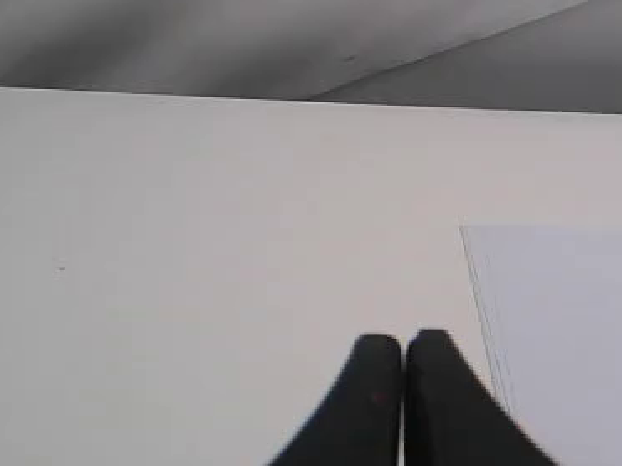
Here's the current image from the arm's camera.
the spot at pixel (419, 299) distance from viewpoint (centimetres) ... 46.9
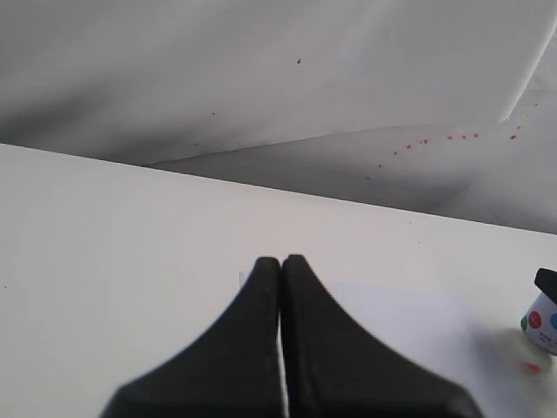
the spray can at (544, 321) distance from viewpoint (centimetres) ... 50.2
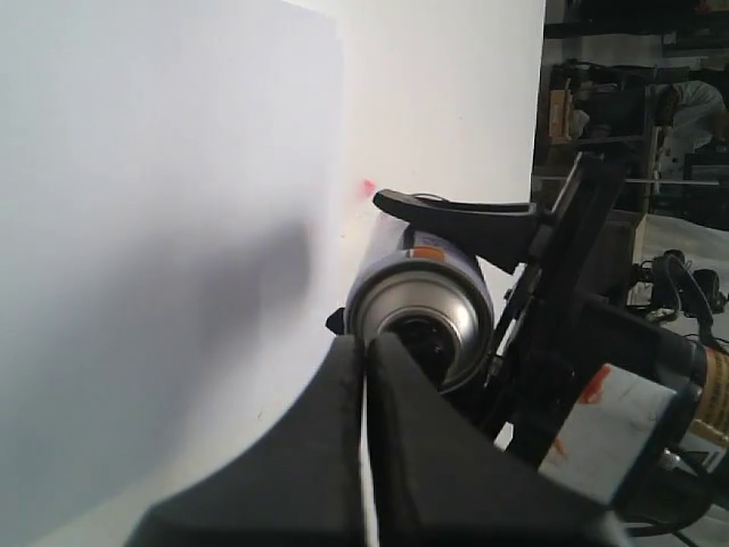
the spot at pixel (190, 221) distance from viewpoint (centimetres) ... 24.9
